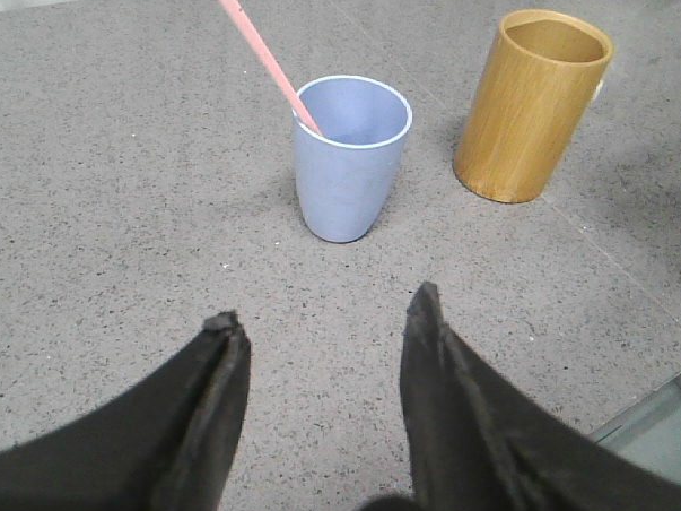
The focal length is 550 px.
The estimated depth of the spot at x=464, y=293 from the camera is 403 mm.
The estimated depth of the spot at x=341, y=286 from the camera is 397 mm.
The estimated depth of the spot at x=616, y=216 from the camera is 470 mm.
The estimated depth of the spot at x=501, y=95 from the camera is 404 mm.
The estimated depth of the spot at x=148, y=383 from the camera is 86 mm.
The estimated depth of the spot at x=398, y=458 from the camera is 324 mm.
